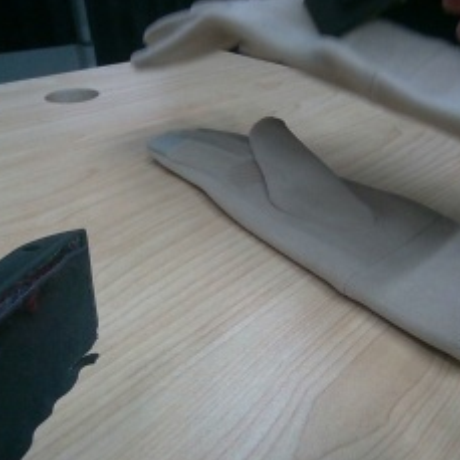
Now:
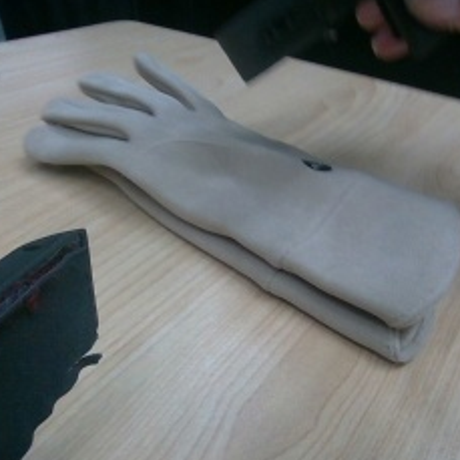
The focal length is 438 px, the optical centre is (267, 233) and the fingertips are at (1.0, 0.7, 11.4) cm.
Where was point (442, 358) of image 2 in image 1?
out of view
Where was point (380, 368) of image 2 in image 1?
[453, 374]
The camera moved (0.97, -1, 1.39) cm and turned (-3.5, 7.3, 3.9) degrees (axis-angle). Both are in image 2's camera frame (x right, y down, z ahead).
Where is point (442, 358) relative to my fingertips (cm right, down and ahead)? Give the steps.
Match in image 1: out of view, so can't triangulate
Depth ~ 16.2 cm
Right of the camera = (x - centre x) * depth / focal length = (442 - 267) * 16.2 / 438 = 6.5 cm
Down from the camera = (y - centre y) * depth / focal length = (358 - 233) * 16.2 / 438 = 4.6 cm
From the fingertips = (right, down, depth) - fingertips = (6.5, 4.6, 16.2) - (1.0, 0.7, 11.4) = (5.5, 3.9, 4.8) cm
Between the fingers? no
